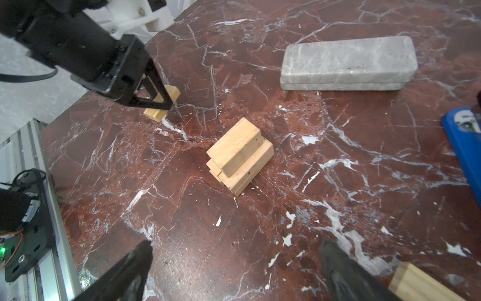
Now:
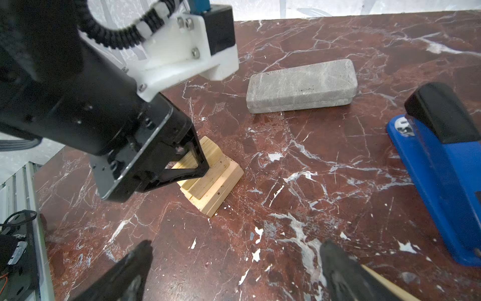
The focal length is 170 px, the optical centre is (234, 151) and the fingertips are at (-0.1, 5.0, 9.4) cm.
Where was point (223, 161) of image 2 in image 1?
[258, 139]
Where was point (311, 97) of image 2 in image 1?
[358, 77]
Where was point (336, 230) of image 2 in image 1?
[377, 224]
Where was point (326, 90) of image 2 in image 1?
[379, 70]
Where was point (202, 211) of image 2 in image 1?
[231, 189]
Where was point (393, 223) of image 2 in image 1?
[442, 224]
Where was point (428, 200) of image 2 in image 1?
out of view
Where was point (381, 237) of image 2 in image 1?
[428, 236]
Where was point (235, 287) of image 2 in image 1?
[264, 268]
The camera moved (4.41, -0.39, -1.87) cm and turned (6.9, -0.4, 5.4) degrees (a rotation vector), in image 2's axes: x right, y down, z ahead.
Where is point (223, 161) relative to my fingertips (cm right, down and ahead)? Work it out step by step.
In image 1: (258, 139)
Lens distortion: small
With the camera's turn undone = (258, 139) rotated by (-6.9, 0.4, -5.4) degrees = (259, 157)
Parallax in x = 259 - 223 = 36 px
Pixels from centre = 259 - 234 = 25 px
Depth = (focal length × move right - pixels from centre × move ahead) / parallax = (170 × 4.41 - 25 × (-1.87)) / 36 = (749.7 - (-46.75)) / 36 = 796.45 / 36 = 22.1 cm
Right of the camera = (x - centre x) × depth / focal length = (223 - 234) × 22.1 / 170 = -1.4 cm
Down from the camera = (y - centre y) × depth / focal length = (161 - 151) × 22.1 / 170 = 1.3 cm
Offset = (right, down, depth) - fingertips = (-1.4, 1.3, 22.1) - (-0.1, 5.0, 9.4) = (-1.3, -3.7, 12.7) cm
Between the fingers? no
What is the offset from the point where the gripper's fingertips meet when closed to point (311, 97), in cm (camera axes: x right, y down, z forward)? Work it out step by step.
In image 1: (358, 77)
Lens distortion: small
With the camera's turn undone = (358, 77) rotated by (-6.9, 0.4, -5.4) degrees = (348, 89)
Parallax in x = 348 - 311 = 37 px
Pixels from centre = 348 - 234 = 114 px
Depth = (focal length × move right - pixels from centre × move ahead) / parallax = (170 × 4.41 - 114 × (-1.87)) / 37 = (749.7 - (-213.18)) / 37 = 962.88 / 37 = 26.0 cm
Right of the camera ≈ 11.9 cm
Down from the camera ≈ -7.8 cm
Offset = (right, down, depth) - fingertips = (11.9, -7.8, 26.0) - (-0.1, 5.0, 9.4) = (12.0, -12.8, 16.6) cm
Between the fingers? no
